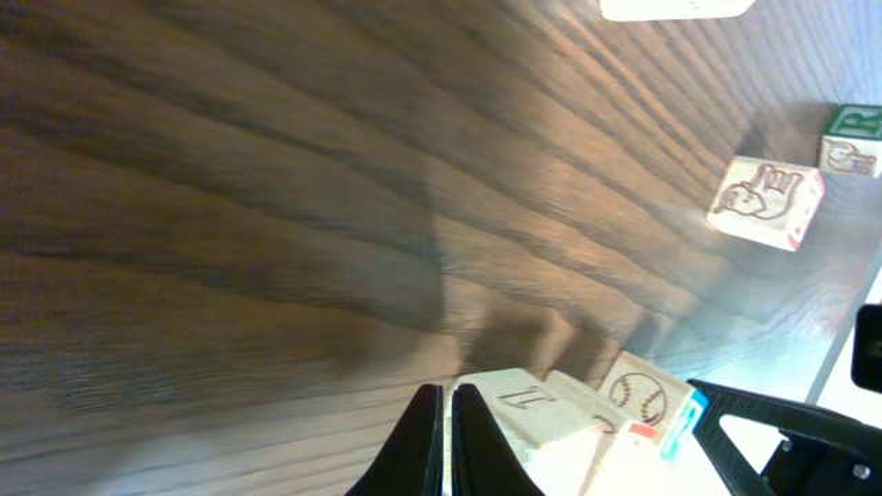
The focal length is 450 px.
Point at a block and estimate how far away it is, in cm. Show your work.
Location: (769, 193)
Edge pixels: (755, 241), (777, 163)
Apparent size = √((777 − 755)² + (241 − 163)²) = 81 px
Actual size ≈ 3.4 cm
Distance = focal length × actual size ÷ apparent size = 450 × 3.4 ÷ 81 = 18.9 cm
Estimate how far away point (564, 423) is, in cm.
11.5
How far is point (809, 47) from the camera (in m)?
0.212
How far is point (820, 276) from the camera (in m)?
0.439
